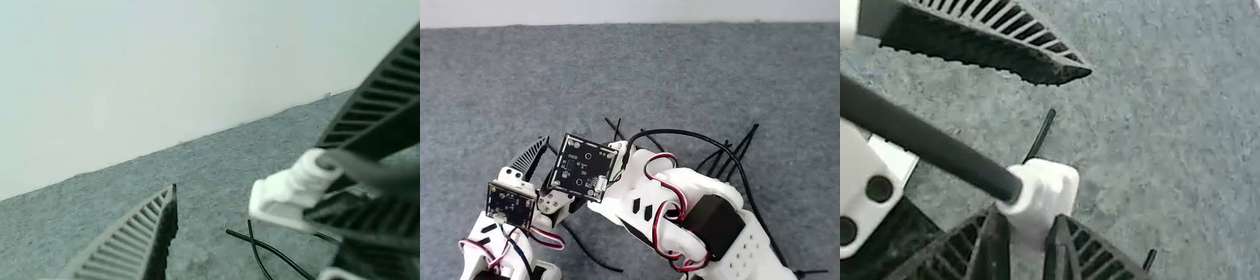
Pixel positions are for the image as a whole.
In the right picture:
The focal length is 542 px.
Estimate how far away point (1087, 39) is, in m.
0.43
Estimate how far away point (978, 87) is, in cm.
37.5
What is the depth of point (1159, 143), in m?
0.42
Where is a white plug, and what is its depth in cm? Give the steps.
Pixel: (1042, 186)
Edges: (1023, 240), (1049, 161)
Span in the image = sqrt((1049 - 1023)**2 + (240 - 161)**2) = 83 px
True span ~ 2.0 cm
Distance from the camera = focal length * true span / span in the image = 542 * 2.0 / 83 = 13.1 cm
